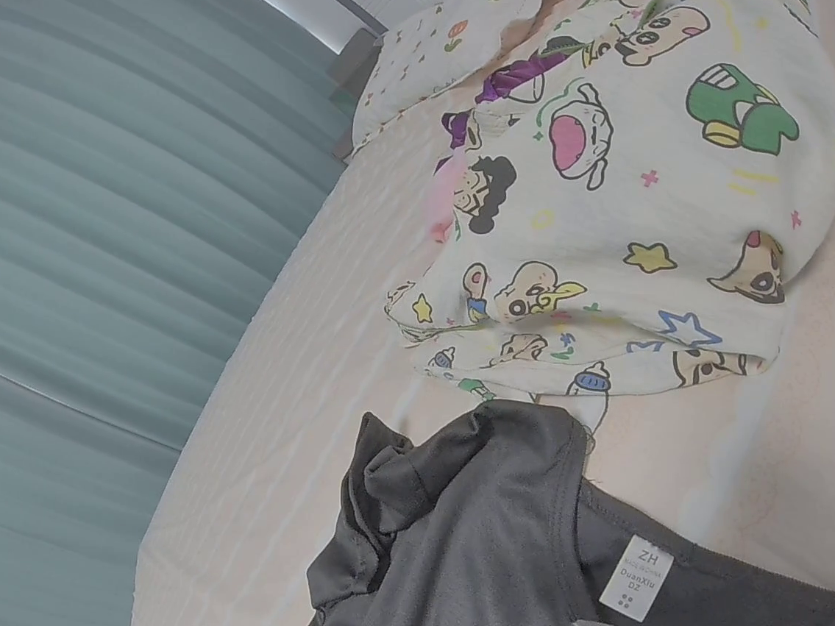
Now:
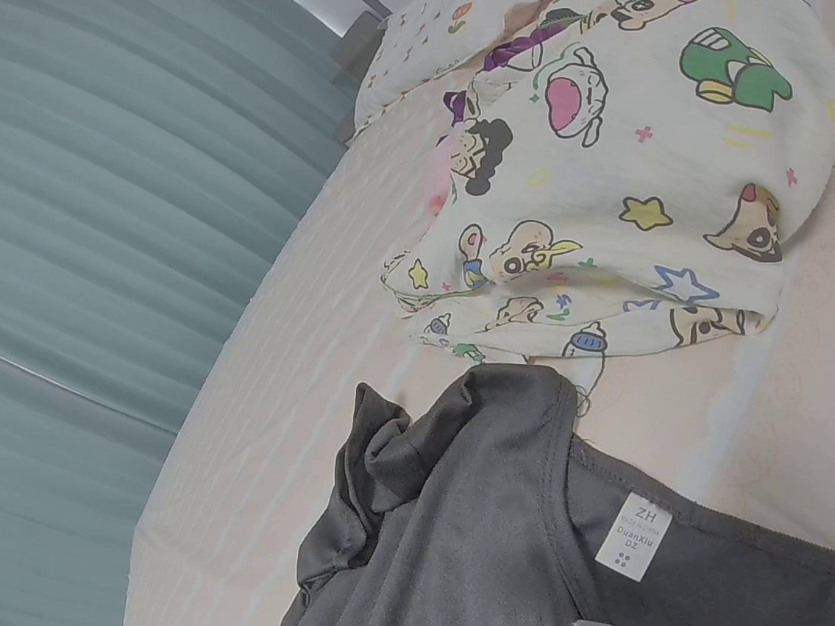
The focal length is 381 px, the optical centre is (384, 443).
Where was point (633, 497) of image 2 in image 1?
[635, 540]
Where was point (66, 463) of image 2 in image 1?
[70, 481]
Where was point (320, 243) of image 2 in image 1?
[321, 264]
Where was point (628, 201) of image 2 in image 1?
[633, 246]
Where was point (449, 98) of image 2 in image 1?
[448, 118]
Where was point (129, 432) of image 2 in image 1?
[132, 450]
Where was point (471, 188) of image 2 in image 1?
[475, 226]
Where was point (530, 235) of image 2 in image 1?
[534, 277]
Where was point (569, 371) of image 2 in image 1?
[574, 410]
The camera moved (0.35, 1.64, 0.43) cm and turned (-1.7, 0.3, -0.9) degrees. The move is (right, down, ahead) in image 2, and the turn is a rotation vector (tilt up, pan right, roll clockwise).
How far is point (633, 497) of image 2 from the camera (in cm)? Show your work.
Same point in image 1: (635, 540)
Lens distortion: too large to triangulate
Depth ≈ 14.1 cm
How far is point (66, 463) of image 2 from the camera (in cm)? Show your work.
Same point in image 1: (70, 481)
Lens distortion: too large to triangulate
Depth ≈ 129.9 cm
